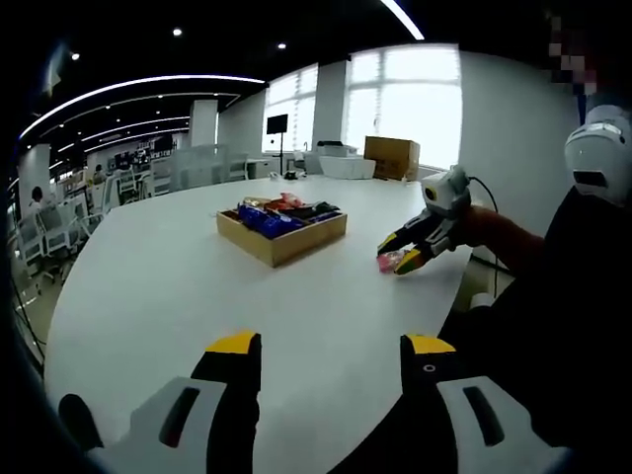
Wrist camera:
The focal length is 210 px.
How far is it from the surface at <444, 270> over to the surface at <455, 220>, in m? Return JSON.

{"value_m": 0.100}

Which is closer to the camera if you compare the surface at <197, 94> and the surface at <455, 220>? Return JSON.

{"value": "surface at <455, 220>"}

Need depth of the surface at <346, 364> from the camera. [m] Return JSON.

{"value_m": 0.165}

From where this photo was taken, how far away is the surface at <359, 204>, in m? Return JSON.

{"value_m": 0.716}

